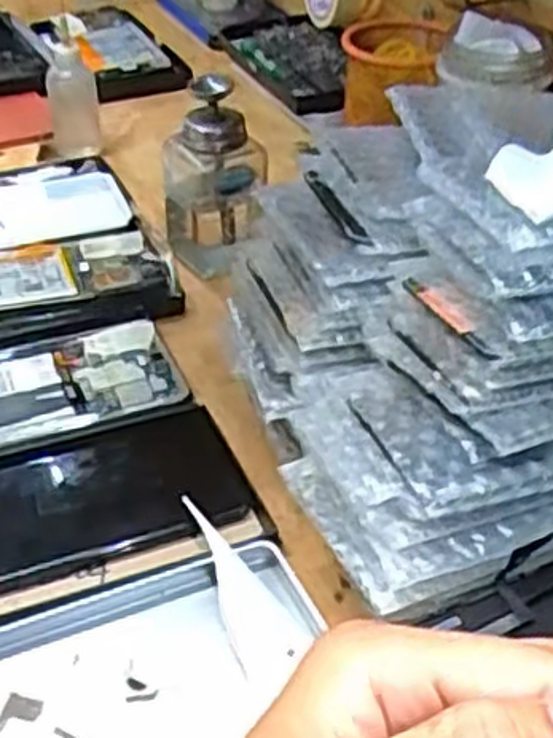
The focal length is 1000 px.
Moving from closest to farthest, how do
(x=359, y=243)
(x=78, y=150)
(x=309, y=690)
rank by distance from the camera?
(x=309, y=690)
(x=359, y=243)
(x=78, y=150)

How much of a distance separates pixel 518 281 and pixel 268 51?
1.955ft

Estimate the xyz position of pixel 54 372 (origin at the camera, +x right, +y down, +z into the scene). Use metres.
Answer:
(-0.118, 0.002, 0.531)

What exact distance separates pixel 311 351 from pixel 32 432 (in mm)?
154

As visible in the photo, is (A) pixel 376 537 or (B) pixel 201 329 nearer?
(A) pixel 376 537

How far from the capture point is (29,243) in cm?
63.5

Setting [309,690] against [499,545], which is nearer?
[309,690]

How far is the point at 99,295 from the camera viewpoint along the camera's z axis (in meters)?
0.582

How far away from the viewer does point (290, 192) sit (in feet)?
1.570

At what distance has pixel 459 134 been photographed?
46.1cm

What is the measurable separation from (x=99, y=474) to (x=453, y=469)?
193mm

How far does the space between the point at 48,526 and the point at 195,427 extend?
0.303 ft

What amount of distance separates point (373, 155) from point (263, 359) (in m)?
0.112

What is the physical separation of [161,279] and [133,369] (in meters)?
0.085

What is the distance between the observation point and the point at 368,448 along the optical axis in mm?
385

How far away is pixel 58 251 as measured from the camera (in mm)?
617

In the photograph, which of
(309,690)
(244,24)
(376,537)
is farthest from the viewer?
(244,24)

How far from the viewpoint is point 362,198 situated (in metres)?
0.450

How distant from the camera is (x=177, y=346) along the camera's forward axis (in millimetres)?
591

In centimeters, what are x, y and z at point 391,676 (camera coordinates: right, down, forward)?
(2.6, 6.9, 22.6)

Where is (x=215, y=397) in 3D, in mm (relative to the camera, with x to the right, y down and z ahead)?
(-34, 16, 555)

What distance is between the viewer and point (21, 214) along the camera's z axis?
2.132ft

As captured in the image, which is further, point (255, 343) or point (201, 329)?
point (201, 329)
